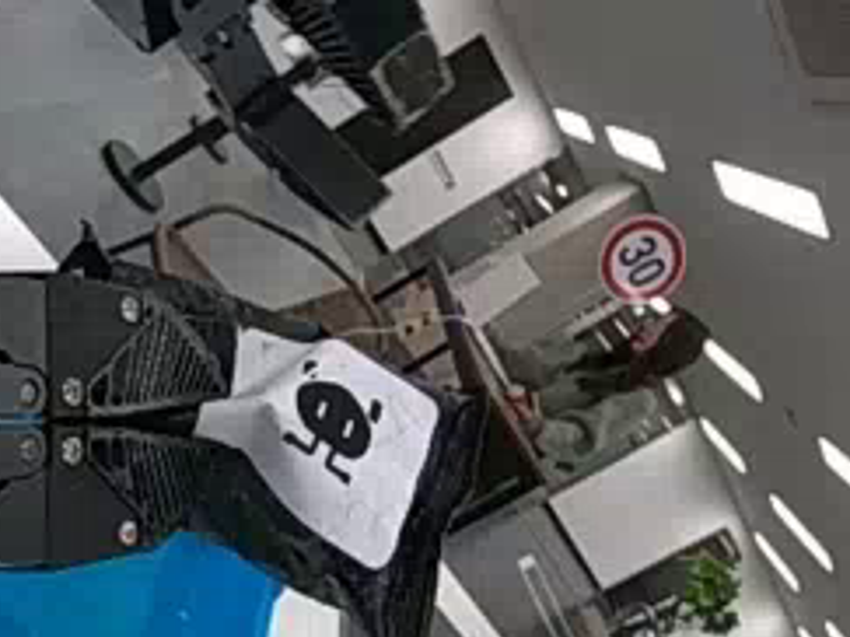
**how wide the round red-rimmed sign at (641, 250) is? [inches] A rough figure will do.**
~16 in

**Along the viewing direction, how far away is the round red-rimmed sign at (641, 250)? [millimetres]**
~3916 mm

